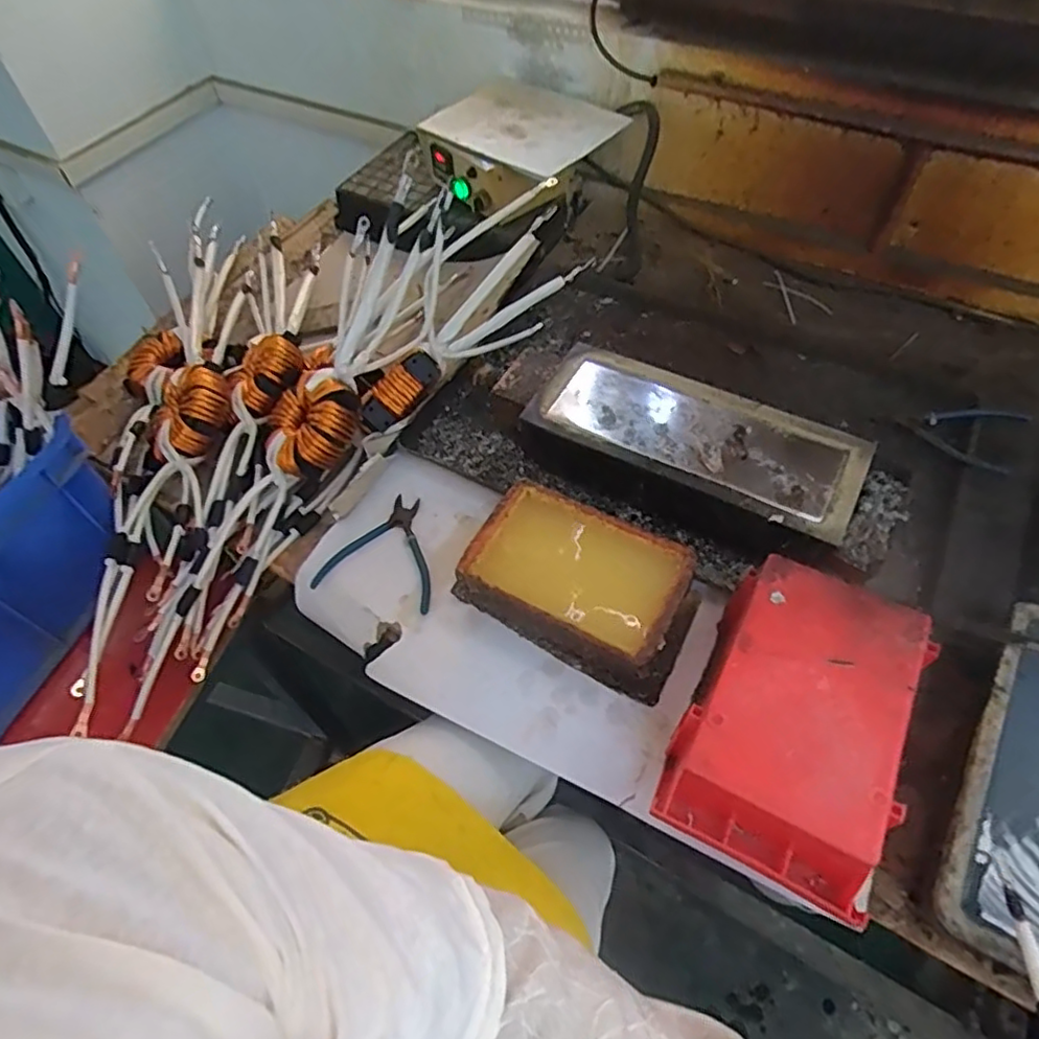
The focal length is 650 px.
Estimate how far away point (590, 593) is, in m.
0.603
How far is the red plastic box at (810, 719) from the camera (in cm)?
51.0
